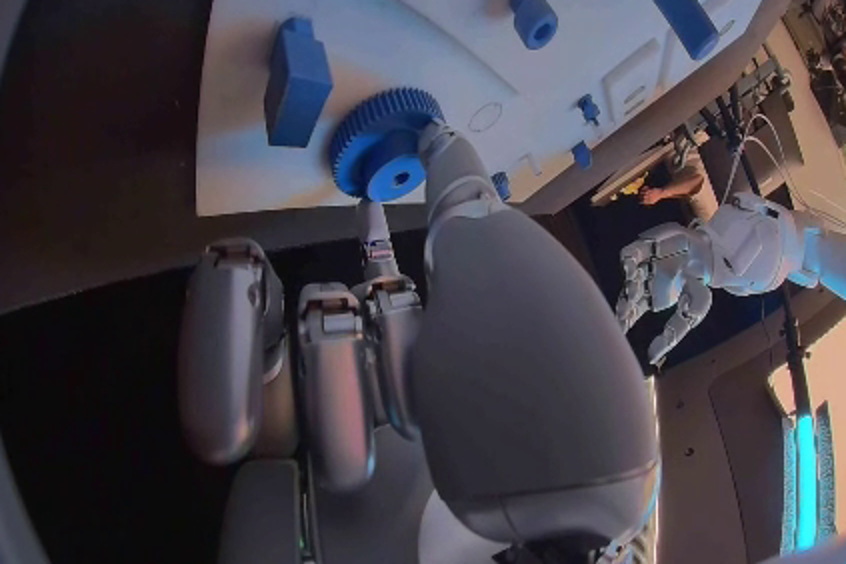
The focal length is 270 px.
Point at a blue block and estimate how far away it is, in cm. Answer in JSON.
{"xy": [297, 77], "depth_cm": 5.5}
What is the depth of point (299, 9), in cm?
6.1
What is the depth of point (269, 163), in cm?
10.9
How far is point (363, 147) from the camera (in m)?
0.117
